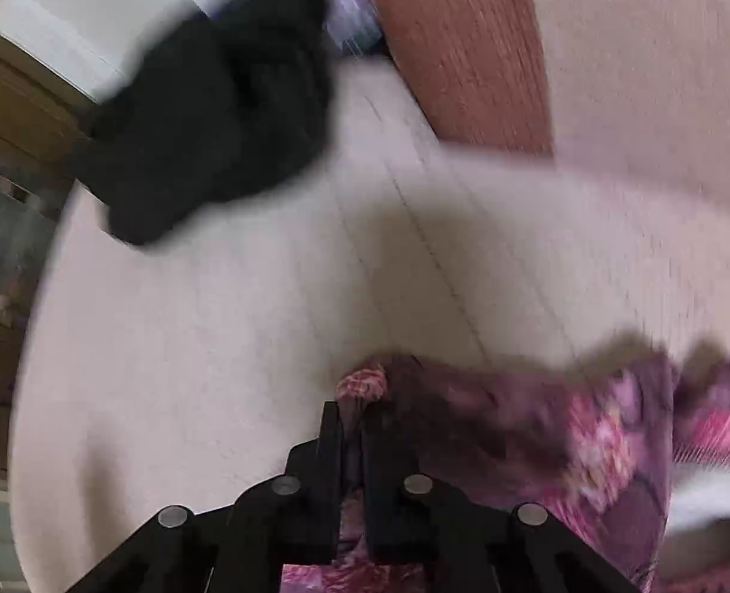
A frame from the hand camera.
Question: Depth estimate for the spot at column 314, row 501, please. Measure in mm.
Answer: 72

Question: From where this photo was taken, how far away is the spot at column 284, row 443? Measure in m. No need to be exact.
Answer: 0.17

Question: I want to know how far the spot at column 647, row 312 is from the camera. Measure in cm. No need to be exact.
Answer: 13

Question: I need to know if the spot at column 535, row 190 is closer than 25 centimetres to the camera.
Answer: Yes

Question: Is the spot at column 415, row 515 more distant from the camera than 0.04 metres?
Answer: Yes

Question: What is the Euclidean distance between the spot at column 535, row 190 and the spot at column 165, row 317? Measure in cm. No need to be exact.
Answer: 25

